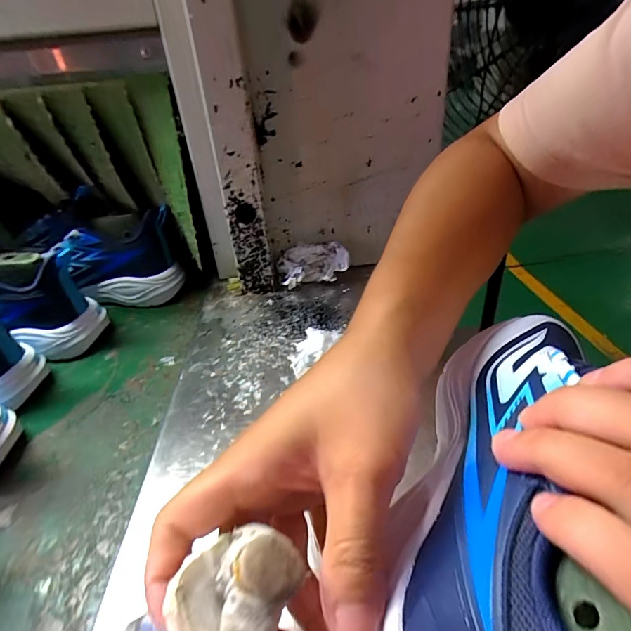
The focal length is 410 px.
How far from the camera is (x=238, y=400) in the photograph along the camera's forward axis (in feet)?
1.08

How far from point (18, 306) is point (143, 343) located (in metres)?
0.12

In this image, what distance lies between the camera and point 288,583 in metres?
0.13

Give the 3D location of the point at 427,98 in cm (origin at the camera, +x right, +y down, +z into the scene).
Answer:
(11.5, -22.2, 41.6)

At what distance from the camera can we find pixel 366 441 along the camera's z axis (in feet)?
0.49

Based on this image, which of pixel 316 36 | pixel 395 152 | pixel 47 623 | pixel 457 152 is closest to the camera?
pixel 47 623

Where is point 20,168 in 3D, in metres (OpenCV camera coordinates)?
(-0.338, -0.169, 0.466)

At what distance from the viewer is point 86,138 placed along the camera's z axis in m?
0.43

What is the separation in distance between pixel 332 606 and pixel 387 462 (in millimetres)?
50

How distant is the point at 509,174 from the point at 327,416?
0.757 feet

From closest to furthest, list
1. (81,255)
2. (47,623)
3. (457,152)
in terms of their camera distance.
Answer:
(47,623), (457,152), (81,255)

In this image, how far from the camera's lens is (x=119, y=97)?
402 millimetres

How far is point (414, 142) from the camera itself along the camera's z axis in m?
0.44

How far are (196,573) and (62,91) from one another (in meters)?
0.44

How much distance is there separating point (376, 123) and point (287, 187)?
0.375ft

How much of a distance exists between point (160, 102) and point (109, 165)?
0.10 meters

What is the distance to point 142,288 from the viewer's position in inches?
19.98

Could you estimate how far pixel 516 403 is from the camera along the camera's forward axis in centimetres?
18.3

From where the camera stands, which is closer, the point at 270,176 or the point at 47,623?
the point at 47,623

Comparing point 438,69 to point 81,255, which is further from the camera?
point 81,255

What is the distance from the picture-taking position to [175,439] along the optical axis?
29.9cm

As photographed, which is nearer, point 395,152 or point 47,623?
point 47,623

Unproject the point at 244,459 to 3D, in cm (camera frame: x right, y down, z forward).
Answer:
(-2.8, 5.6, 15.8)
